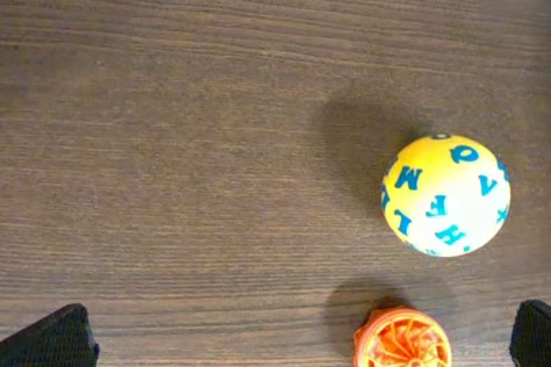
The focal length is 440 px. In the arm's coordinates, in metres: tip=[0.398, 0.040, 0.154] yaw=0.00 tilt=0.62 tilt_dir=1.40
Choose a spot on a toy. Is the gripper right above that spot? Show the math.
Toy: pixel (402, 340)
Spot straight below the gripper: (272, 272)
Error right in the image ≈ 0.069 m
Error up in the image ≈ -0.035 m
Image right, in the arm's axes = (cos(yaw), sin(yaw)) = (cos(0.00), sin(0.00)) = (1.000, 0.000)
Image up, in the arm's axes = (-sin(yaw), cos(yaw)) = (0.000, 1.000)
Move = error right · image right + error up · image up = 0.069 · (1.000, 0.000) + (-0.035) · (0.000, 1.000) = (0.069, -0.035) m
New position = tip + move = (0.398, 0.040) + (0.069, -0.035) = (0.467, 0.005) m
Distance to move = √(0.069² + (-0.035)²) = 0.077 m
Lined up (within 0.02 m)? 0.077 ≥ 0.02, so no
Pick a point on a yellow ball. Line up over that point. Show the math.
Yellow ball: pixel (446, 190)
Spot straight below the gripper: (272, 272)
Error right in the image ≈ 0.080 m
Error up in the image ≈ 0.042 m
Image right, in the arm's axes = (cos(yaw), sin(yaw)) = (cos(0.00), sin(0.00)) = (1.000, 0.000)
Image up, in the arm's axes = (-sin(yaw), cos(yaw)) = (0.000, 1.000)
Move = error right · image right + error up · image up = 0.080 · (1.000, 0.000) + 0.042 · (0.000, 1.000) = (0.080, 0.042) m
New position = tip + move = (0.398, 0.040) + (0.080, 0.042) = (0.478, 0.082) m
Distance to move = √(0.080² + 0.042²) = 0.090 m
Lined up to begin with (within 0.02 m)? 0.090 ≥ 0.02, so no
